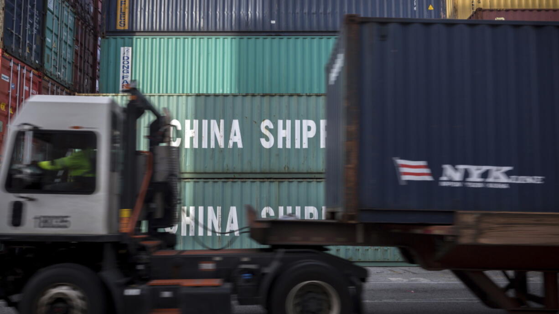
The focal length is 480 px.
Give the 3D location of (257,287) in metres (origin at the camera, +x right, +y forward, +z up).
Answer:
(-0.26, 5.62, -1.53)

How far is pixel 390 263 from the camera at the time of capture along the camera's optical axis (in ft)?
44.9

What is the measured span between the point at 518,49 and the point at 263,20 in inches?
457

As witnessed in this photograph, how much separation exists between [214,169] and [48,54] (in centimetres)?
570

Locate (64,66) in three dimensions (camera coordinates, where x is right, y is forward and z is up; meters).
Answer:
(-6.57, 14.62, 2.77)

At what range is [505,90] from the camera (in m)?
5.45

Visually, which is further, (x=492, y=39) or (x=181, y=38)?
(x=181, y=38)

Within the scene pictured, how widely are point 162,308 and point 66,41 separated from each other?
12.1m

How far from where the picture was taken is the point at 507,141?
5.38m

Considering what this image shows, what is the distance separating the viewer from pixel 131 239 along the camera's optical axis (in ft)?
18.1

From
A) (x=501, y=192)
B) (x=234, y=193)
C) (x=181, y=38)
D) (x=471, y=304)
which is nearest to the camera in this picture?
(x=501, y=192)

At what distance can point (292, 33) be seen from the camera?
52.1 ft

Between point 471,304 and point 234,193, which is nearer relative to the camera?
point 471,304

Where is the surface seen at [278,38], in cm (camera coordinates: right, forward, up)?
(-4, 1584, 391)

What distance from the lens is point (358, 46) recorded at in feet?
18.0

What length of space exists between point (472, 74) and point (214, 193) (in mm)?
9174

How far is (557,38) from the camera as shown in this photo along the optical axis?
5.50 meters

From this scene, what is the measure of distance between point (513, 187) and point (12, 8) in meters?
11.6

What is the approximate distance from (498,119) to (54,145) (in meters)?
5.04

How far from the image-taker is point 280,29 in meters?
16.0

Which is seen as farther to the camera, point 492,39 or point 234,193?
point 234,193

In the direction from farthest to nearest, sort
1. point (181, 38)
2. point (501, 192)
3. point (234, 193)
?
point (181, 38)
point (234, 193)
point (501, 192)

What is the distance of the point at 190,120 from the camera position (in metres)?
13.9
